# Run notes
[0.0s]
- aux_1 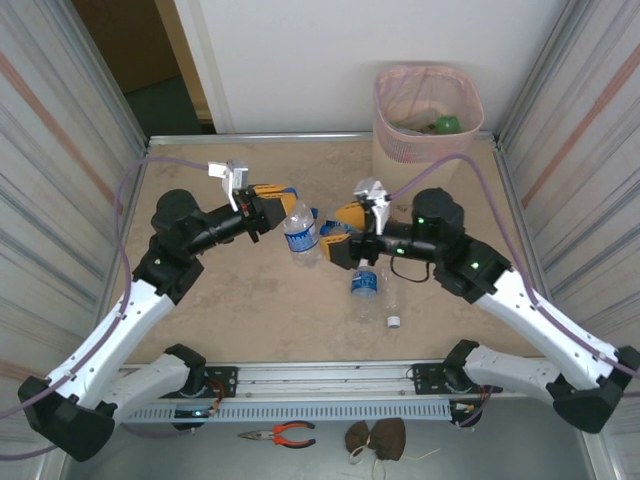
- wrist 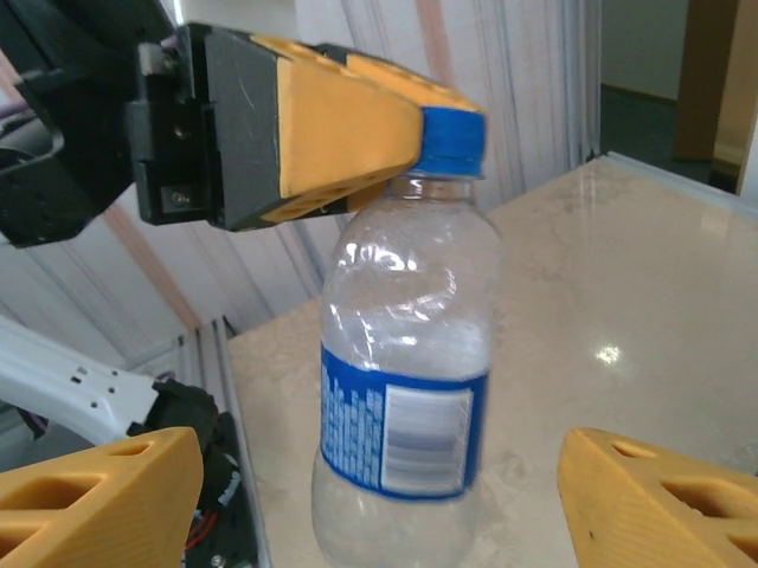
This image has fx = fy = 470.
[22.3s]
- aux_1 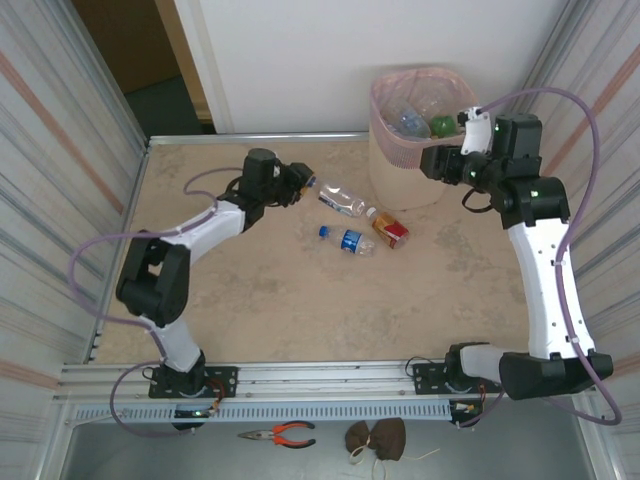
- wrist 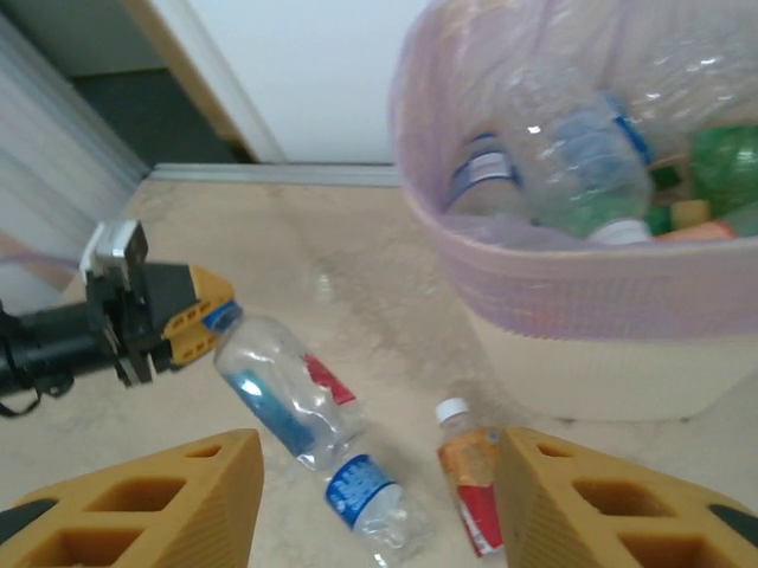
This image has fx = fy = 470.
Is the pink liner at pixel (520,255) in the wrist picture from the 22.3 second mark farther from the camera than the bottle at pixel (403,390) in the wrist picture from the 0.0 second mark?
Yes.
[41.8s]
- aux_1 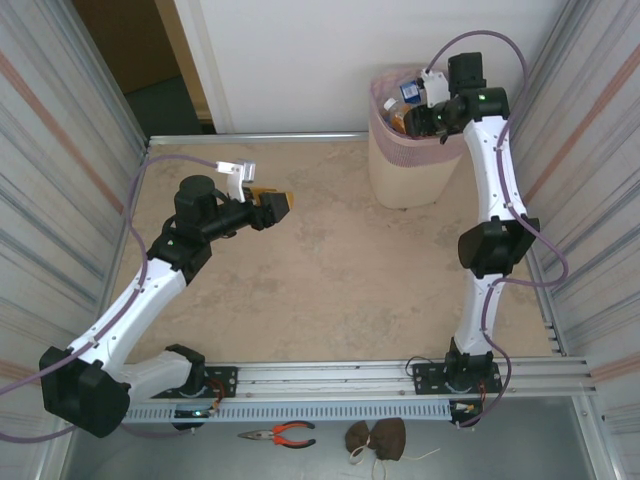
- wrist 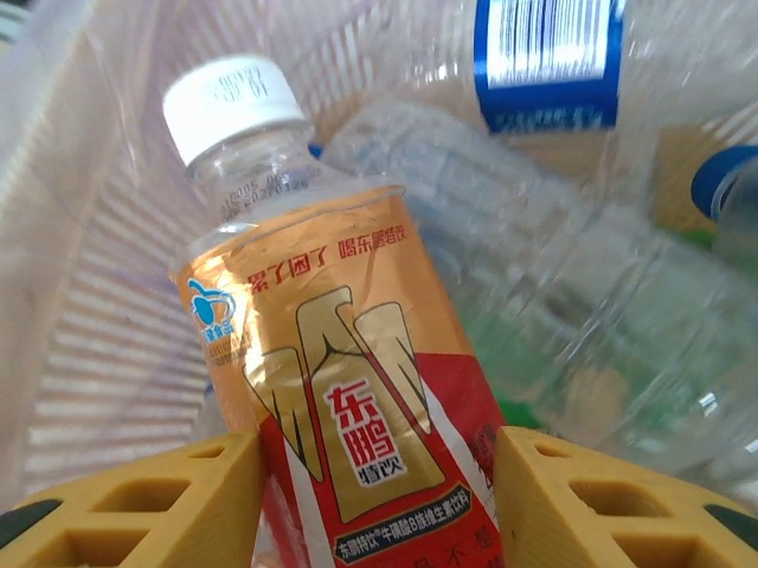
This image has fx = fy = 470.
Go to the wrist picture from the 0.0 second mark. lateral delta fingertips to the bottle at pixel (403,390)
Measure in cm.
0.6 centimeters right.
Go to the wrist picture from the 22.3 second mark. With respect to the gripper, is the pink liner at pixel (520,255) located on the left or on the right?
Right.
